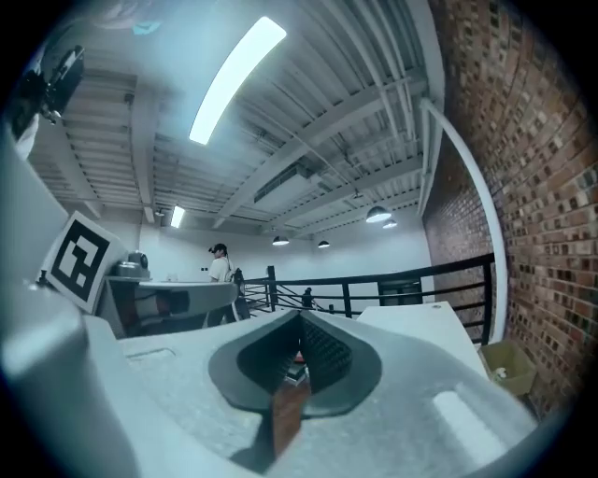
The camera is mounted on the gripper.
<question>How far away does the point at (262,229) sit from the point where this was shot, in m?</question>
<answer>I'd estimate 5.188m.</answer>
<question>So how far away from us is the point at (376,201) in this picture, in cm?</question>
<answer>Roughly 452.7cm.</answer>
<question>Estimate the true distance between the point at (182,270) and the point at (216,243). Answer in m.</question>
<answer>Just about 1.321m.</answer>
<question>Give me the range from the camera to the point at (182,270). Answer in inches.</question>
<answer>About 131.4in.</answer>
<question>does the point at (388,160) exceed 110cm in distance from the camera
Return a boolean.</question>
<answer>true</answer>
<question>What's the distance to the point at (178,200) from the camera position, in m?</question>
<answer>Maybe 2.771m.</answer>
